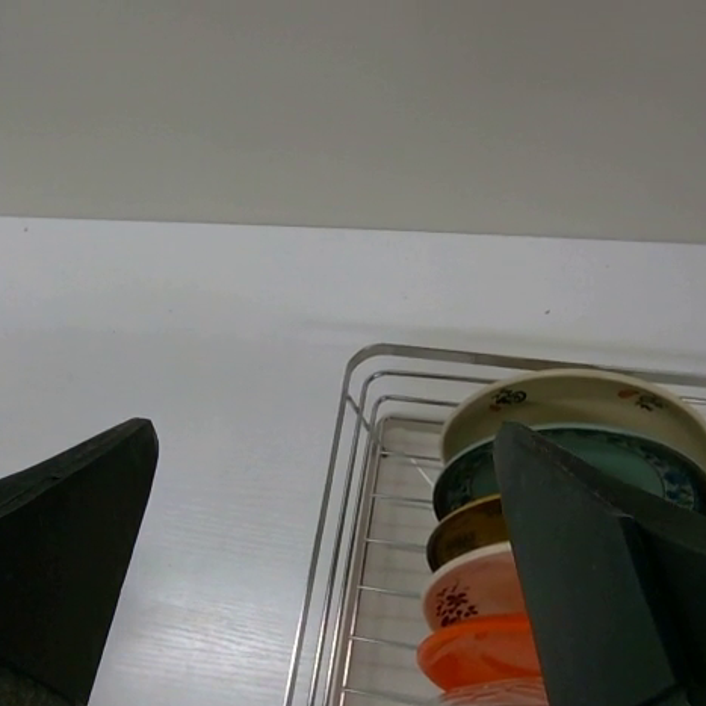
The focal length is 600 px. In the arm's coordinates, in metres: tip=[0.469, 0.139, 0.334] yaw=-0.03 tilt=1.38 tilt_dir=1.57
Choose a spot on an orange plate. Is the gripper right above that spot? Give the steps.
Orange plate: at (475, 650)
Where the gripper would land: (390, 592)
Offset right in the picture ≈ 0.045 m
Offset up in the picture ≈ -0.041 m
Picture right, in the arm's axes = (cos(yaw), sin(yaw)) = (cos(-0.03), sin(-0.03)) = (1.000, -0.030)
Picture up, in the arm's axes = (-sin(yaw), cos(yaw)) = (0.030, 1.000)
Move = offset right · picture right + offset up · picture up = 0.045 · (1.000, -0.030) + (-0.041) · (0.030, 1.000) = (0.044, -0.042) m
New position = tip + move = (0.469, 0.139) + (0.044, -0.042) = (0.513, 0.097) m
Length of the move = √(0.044² + (-0.042)²) = 0.061 m
Lined up (within 0.02 m)? 0.061 ≥ 0.02, so no
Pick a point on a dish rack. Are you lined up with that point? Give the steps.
Dish rack: at (354, 676)
Where the gripper would land: (390, 592)
Offset right in the picture ≈ -0.026 m
Offset up in the picture ≈ -0.050 m
Picture right, in the arm's axes = (cos(yaw), sin(yaw)) = (cos(-0.03), sin(-0.03)) = (1.000, -0.030)
Picture up, in the arm's axes = (-sin(yaw), cos(yaw)) = (0.030, 1.000)
Move = offset right · picture right + offset up · picture up = -0.026 · (1.000, -0.030) + (-0.050) · (0.030, 1.000) = (-0.028, -0.049) m
New position = tip + move = (0.469, 0.139) + (-0.028, -0.049) = (0.441, 0.090) m
Length of the move = √((-0.028)² + (-0.049)²) = 0.056 m
Lined up (within 0.02 m)? 0.056 ≥ 0.02, so no
